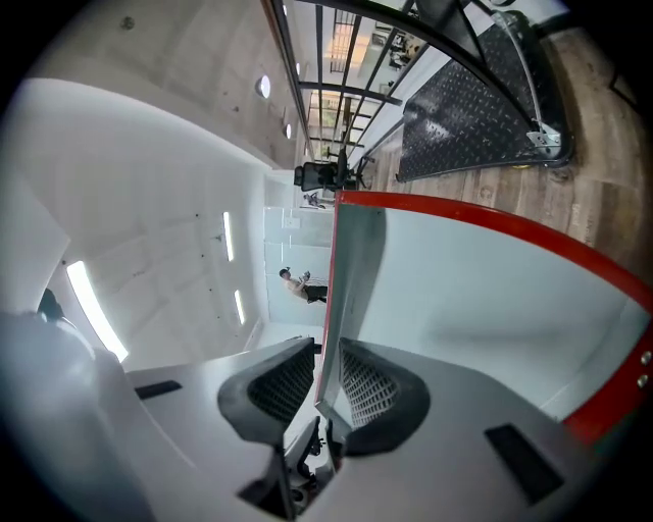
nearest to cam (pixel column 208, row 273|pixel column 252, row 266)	pixel column 208, row 273
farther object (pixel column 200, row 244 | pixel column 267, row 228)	pixel column 267, row 228
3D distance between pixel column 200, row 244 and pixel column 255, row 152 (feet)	9
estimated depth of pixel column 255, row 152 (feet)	9
